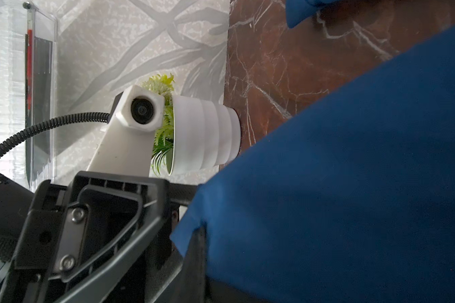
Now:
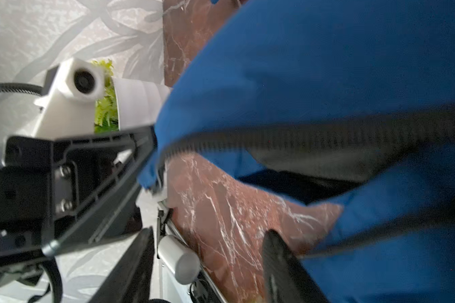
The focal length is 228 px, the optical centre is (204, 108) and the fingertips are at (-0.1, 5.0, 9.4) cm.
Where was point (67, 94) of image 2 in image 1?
[124, 123]
